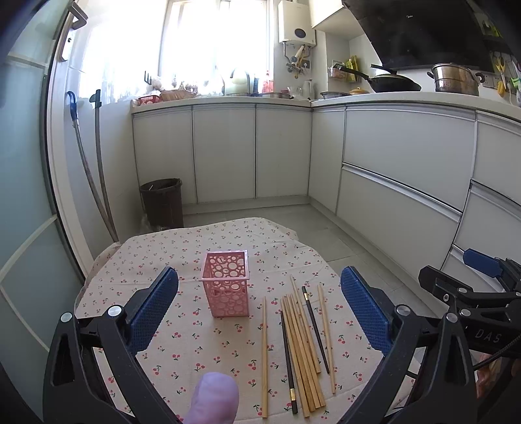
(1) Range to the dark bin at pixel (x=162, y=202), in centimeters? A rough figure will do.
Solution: 98 centimeters
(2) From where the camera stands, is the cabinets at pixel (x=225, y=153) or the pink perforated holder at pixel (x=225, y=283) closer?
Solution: the pink perforated holder
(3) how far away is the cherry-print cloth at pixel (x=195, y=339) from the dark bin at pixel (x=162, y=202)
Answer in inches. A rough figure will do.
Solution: 34 inches
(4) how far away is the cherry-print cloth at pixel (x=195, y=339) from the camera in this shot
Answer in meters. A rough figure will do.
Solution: 0.28 meters
